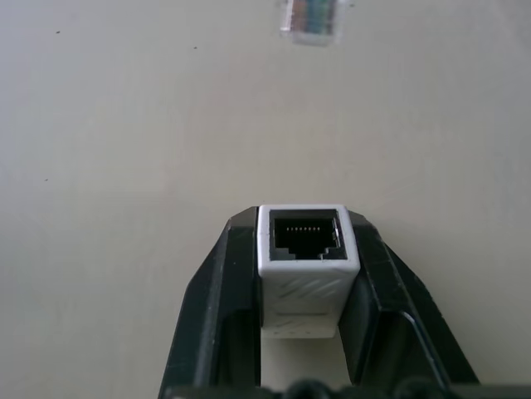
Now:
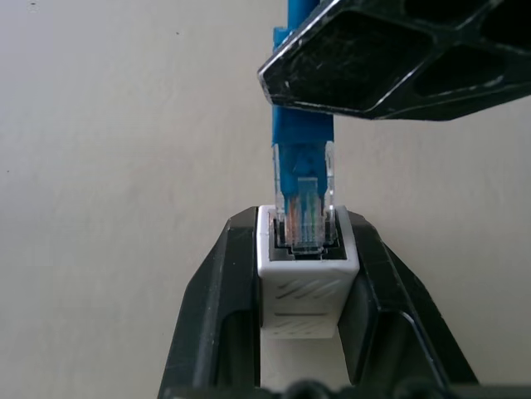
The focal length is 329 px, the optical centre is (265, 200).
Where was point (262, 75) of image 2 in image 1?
moved
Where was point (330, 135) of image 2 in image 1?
moved
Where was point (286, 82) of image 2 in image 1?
moved
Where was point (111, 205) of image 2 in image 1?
[150, 203]
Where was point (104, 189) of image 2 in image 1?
[143, 188]
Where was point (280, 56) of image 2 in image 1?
moved
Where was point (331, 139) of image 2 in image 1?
moved
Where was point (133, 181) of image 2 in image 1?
[172, 180]
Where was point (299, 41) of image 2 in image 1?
moved
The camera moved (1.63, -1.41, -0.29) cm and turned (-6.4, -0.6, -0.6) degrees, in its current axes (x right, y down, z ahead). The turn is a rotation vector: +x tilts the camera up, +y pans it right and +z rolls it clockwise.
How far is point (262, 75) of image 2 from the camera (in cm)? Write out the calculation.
Same point in image 1: it moved, so can't triangulate
Depth by eye ≈ 5.9 cm
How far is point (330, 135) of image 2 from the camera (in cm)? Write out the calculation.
Same point in image 1: it moved, so can't triangulate
Depth by eye ≈ 6.6 cm
